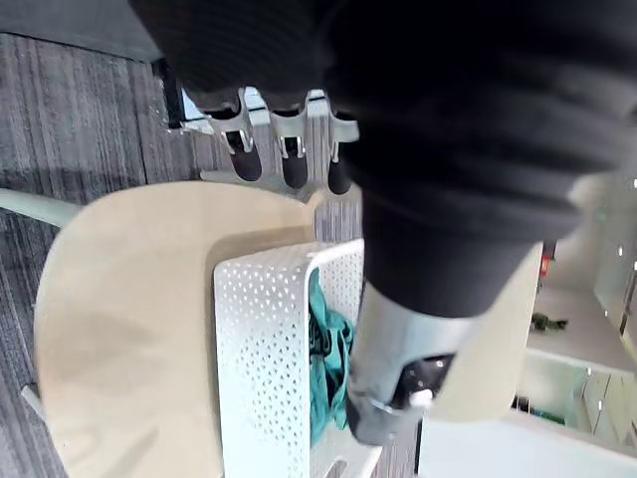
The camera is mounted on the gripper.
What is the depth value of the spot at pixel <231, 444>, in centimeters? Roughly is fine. 31cm
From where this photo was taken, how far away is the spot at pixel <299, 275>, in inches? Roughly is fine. 10in
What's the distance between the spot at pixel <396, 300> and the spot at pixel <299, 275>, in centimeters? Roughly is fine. 19cm
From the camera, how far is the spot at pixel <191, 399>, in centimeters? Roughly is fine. 30cm
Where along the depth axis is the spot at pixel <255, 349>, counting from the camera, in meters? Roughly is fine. 0.28m
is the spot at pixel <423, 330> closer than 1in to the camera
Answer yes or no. No
